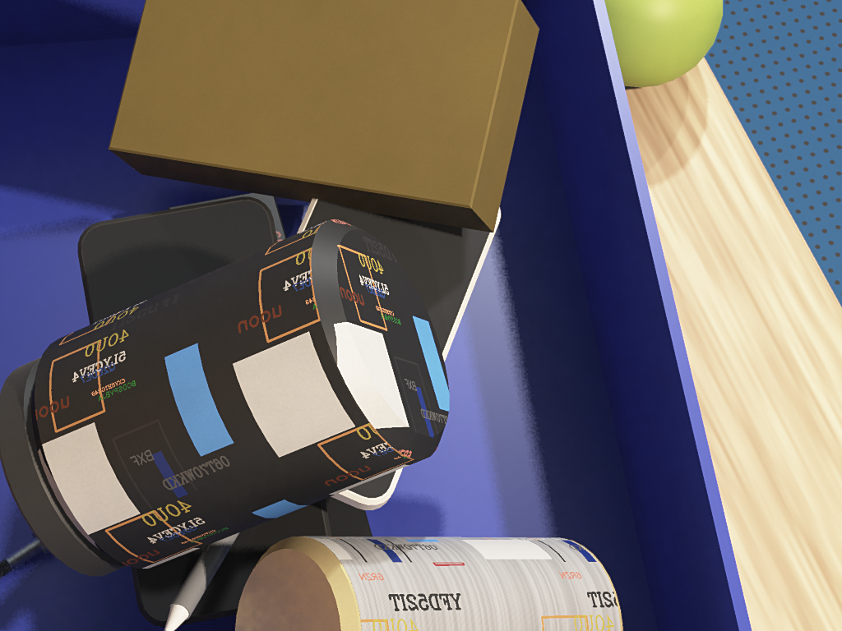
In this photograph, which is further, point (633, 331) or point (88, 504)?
point (633, 331)

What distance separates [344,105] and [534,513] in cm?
18.7

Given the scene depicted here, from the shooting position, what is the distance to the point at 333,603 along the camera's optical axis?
0.807m

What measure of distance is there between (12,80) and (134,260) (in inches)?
7.70

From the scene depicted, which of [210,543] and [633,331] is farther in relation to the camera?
[633,331]

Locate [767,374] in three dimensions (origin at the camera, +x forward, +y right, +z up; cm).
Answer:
(105.9, 14.4, -2.4)

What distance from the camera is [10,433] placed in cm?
85.3

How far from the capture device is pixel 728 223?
1.100 m

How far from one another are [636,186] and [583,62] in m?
0.096

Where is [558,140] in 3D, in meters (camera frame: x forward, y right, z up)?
(1.103, 0.059, 0.076)

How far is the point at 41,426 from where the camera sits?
0.844 meters

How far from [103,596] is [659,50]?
33.4cm

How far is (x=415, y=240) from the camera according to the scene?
3.173 ft

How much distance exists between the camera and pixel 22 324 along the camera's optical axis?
104.6cm

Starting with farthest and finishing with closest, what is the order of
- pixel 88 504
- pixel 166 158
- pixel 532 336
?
pixel 532 336
pixel 166 158
pixel 88 504

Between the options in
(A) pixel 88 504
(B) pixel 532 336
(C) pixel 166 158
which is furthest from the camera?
(B) pixel 532 336

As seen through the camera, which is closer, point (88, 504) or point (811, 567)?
point (88, 504)

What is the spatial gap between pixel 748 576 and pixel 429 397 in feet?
0.710

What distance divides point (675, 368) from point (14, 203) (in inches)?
12.39

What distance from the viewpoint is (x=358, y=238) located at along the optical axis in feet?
2.770

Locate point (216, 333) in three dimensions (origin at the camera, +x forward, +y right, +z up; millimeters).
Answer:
(822, -66, -6)

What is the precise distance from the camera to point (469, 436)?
1.030 meters

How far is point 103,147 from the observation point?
1.098 m
